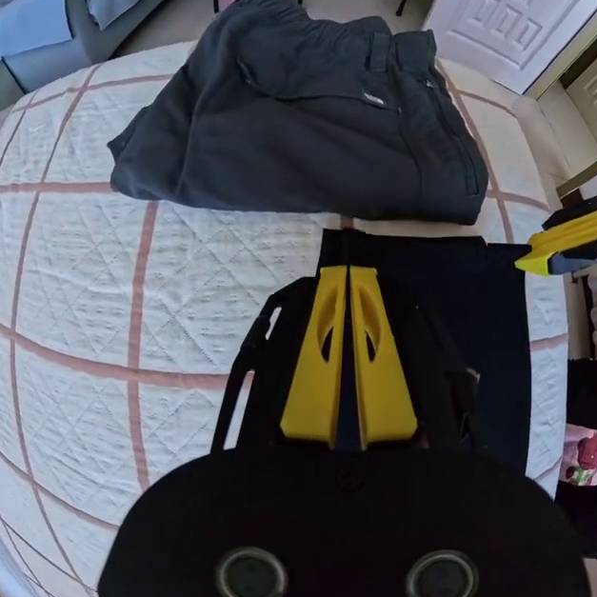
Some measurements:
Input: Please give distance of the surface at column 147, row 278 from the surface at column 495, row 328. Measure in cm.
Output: 34.8 centimeters
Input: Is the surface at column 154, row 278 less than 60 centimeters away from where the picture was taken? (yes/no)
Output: yes
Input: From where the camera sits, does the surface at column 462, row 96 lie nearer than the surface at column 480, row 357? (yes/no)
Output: no
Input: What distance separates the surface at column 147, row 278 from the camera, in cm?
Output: 23.2 centimeters
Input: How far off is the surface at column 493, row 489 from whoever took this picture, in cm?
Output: 3.9 centimeters
